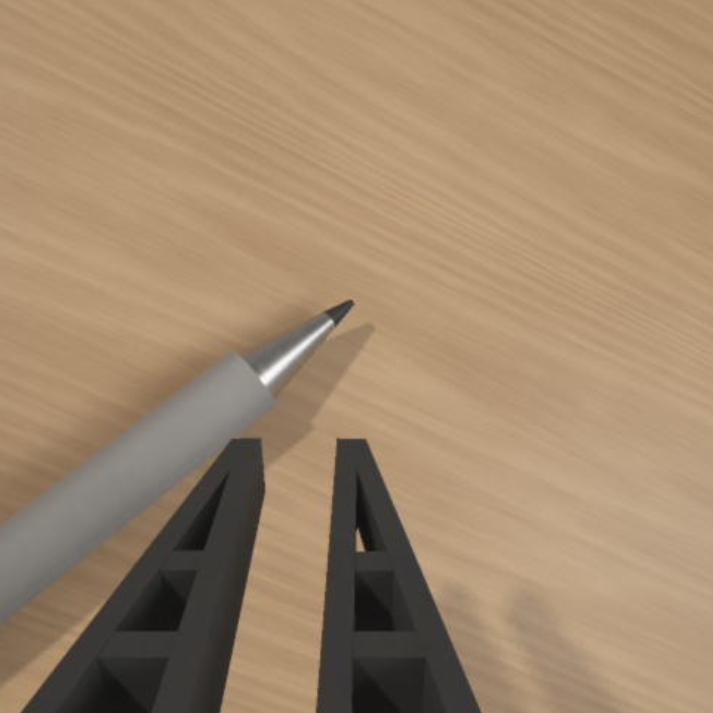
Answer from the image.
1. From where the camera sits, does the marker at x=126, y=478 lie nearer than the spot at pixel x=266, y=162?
Yes
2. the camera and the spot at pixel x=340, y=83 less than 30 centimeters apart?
Yes
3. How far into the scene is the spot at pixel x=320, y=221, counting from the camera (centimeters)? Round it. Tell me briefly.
In this image, the depth of the spot at pixel x=320, y=221 is roughly 18 centimeters.
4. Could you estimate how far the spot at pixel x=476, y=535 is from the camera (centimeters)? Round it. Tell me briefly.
Along the camera's viewing axis, the spot at pixel x=476, y=535 is 17 centimeters out.
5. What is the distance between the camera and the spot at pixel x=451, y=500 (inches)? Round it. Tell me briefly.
The depth of the spot at pixel x=451, y=500 is 7 inches.
